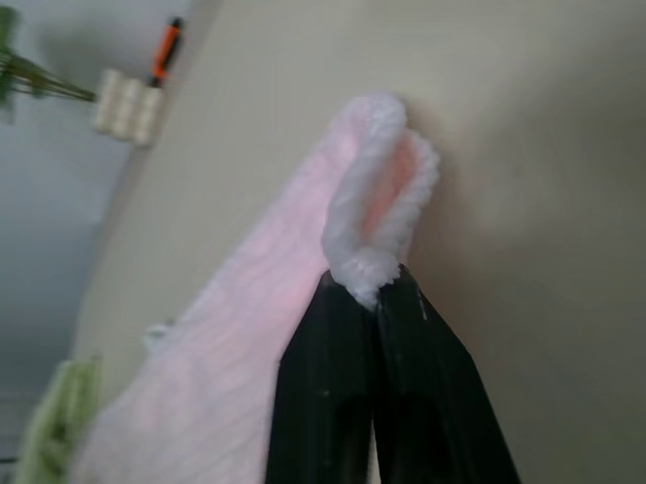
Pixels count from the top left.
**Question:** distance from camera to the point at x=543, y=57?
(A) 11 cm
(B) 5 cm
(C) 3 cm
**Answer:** (A)

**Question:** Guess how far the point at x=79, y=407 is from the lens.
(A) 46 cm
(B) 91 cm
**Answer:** (A)

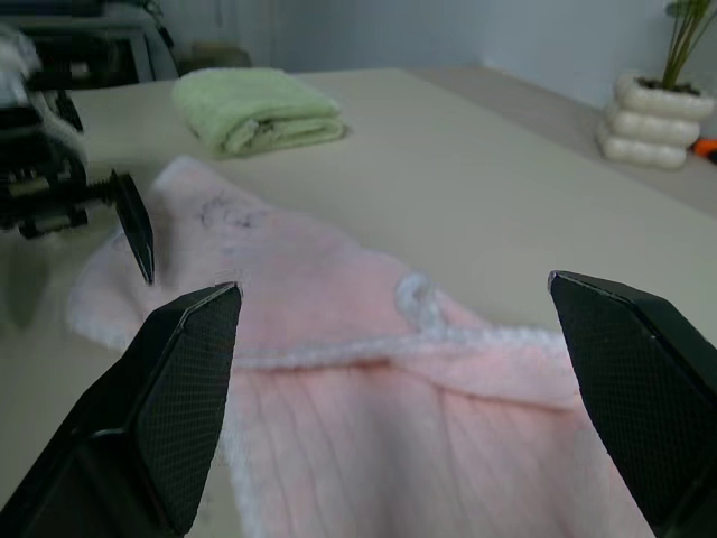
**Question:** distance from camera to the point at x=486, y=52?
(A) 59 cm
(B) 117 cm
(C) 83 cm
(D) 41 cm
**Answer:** (C)

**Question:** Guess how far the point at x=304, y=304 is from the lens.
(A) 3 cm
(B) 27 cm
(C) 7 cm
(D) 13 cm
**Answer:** (B)

